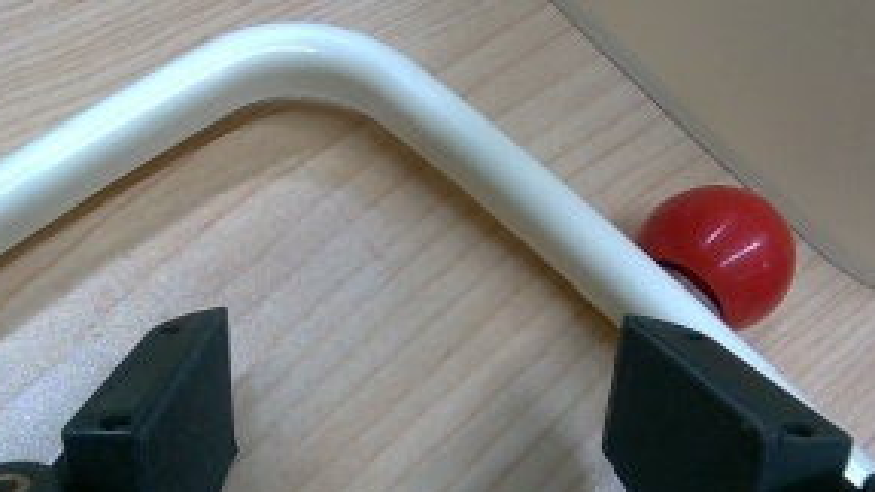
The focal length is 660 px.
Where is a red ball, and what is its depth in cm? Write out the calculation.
Pixel: (718, 238)
Edge pixels: (673, 197), (783, 294)
Apparent size = sqrt((783 - 673)**2 + (294 - 197)**2) = 147 px
Real size ~ 2.3 cm
Distance from the camera = focal length * real size / apparent size = 660 * 2.3 / 147 = 10.3 cm
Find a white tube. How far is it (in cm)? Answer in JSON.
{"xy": [284, 59], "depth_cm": 11.3}
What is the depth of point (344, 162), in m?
0.126
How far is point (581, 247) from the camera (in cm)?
10.5
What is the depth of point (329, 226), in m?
0.121
